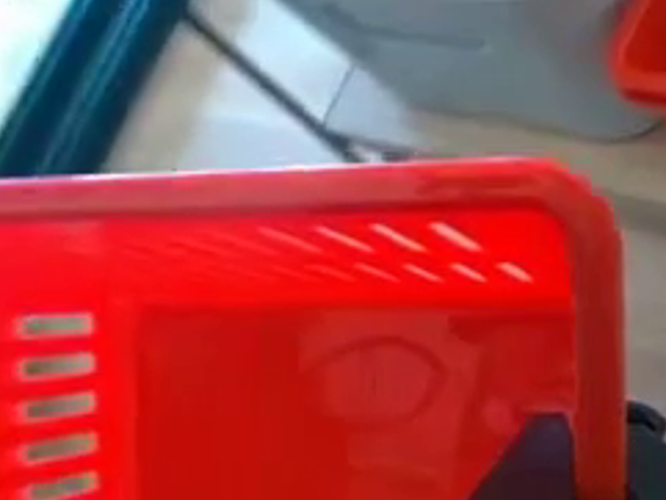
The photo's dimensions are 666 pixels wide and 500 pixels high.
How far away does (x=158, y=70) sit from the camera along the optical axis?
1.650ft

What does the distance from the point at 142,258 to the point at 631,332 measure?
0.610 ft

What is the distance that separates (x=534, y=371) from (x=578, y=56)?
15.0 cm

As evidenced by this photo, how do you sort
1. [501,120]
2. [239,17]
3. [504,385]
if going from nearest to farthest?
1. [504,385]
2. [501,120]
3. [239,17]

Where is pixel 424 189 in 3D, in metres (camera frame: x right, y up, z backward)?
(0.009, 0.006, -0.088)

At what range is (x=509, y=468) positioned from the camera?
0.282 ft

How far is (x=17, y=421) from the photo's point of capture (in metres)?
0.16

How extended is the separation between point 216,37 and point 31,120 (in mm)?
113

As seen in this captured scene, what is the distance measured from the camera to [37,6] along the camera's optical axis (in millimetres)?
587

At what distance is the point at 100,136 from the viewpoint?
0.50 metres

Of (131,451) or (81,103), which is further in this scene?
(81,103)

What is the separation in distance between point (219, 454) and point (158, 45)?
1.240 ft

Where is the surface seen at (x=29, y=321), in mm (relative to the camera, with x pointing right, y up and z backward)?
(-50, -12, -163)

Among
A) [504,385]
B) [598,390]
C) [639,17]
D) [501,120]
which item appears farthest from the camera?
[501,120]

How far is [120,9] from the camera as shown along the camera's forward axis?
1.751 feet

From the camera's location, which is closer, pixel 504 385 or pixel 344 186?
pixel 344 186

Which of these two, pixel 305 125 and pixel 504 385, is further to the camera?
pixel 305 125

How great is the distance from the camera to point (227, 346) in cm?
17.0

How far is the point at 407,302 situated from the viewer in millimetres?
155

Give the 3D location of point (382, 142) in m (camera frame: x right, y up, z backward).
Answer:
(0.023, 0.045, -0.386)

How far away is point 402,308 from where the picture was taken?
15.8 cm

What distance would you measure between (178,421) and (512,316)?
6.6 centimetres

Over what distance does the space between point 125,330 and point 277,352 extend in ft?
0.10
